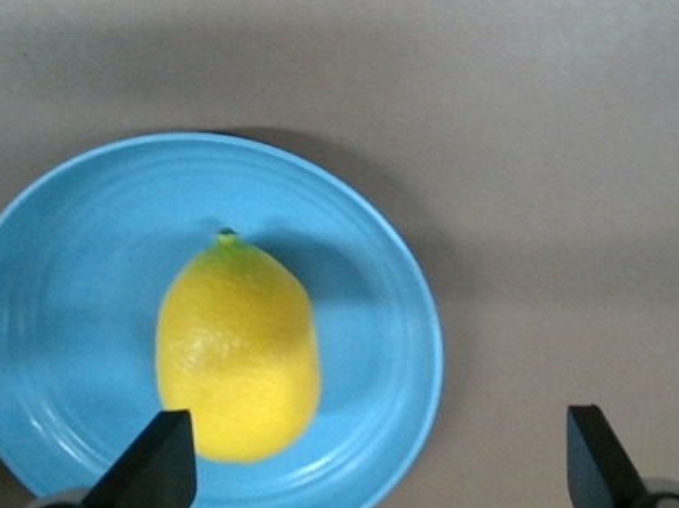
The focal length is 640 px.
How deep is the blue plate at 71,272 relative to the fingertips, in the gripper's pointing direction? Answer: 9.7 centimeters
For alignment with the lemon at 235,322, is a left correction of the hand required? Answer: Yes
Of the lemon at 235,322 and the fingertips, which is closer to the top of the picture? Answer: The lemon at 235,322
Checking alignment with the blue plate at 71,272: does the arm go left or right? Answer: Left
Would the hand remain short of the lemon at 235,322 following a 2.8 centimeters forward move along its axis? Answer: Yes
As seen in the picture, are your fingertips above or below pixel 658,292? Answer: Below
